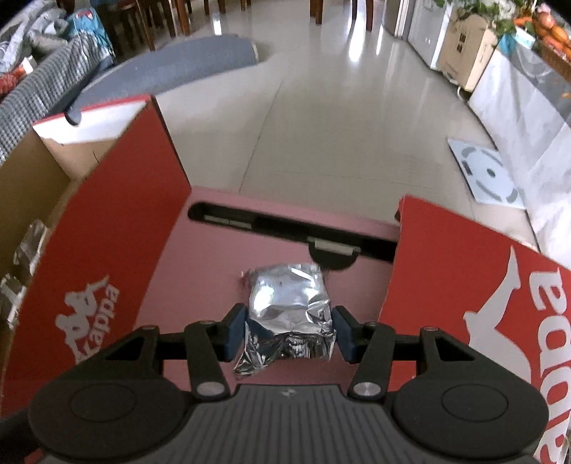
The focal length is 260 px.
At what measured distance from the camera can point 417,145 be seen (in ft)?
2.240

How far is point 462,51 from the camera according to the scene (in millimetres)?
698

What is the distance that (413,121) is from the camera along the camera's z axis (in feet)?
2.447

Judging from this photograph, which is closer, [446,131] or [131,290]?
[131,290]

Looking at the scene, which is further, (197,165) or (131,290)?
(197,165)

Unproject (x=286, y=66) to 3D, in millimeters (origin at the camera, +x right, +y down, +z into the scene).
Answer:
(-6, -753, 928)

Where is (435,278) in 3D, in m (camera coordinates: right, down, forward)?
(0.104, 0.022, 0.165)

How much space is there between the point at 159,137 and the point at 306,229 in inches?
5.99

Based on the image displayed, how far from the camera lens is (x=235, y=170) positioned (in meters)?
0.628

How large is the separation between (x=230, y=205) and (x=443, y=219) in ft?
0.638

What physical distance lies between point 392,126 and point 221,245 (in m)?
0.731

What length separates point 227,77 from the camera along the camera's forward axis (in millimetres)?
887

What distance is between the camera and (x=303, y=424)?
0.144 ft

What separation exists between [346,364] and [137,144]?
0.742 feet

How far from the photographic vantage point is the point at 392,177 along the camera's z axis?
2.028ft

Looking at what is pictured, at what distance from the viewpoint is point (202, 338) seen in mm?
82

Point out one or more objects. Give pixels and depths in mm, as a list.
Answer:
- pink counter (214, 257): 226 mm
- crinkled foil packet (290, 303): 138 mm

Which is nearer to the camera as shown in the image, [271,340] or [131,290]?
[271,340]
